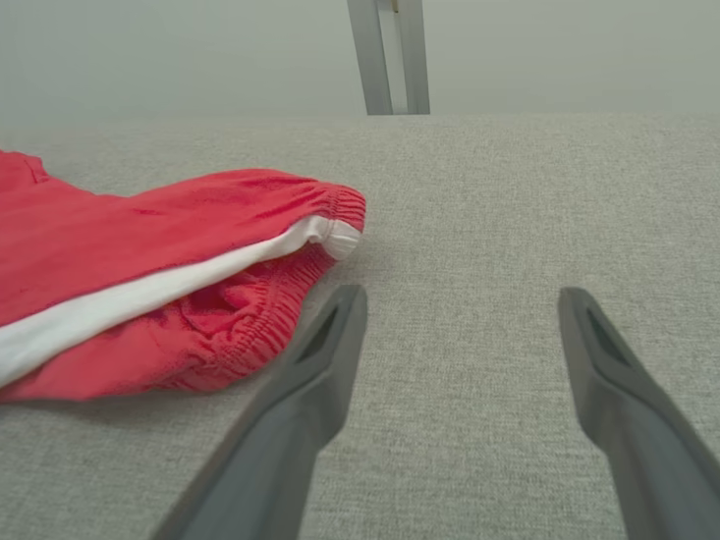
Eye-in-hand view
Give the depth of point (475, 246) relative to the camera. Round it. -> 24 centimetres
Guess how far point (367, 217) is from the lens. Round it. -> 27 centimetres
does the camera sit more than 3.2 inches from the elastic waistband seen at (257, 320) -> Yes
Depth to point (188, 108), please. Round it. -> 78 centimetres
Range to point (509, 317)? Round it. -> 20 centimetres
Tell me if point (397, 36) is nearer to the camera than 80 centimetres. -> Yes
